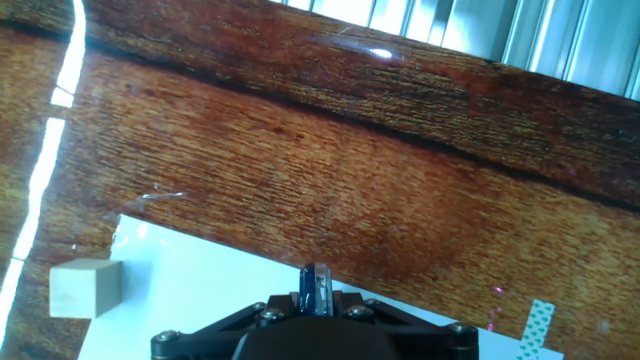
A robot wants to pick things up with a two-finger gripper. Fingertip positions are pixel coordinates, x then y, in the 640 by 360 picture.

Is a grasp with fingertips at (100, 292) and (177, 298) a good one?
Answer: No

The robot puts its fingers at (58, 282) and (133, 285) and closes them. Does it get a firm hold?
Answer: Yes

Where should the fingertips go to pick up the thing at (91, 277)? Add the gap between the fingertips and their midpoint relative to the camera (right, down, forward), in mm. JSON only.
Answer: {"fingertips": [[80, 224], [83, 341]], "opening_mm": 76, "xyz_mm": [-158, 70, 296]}

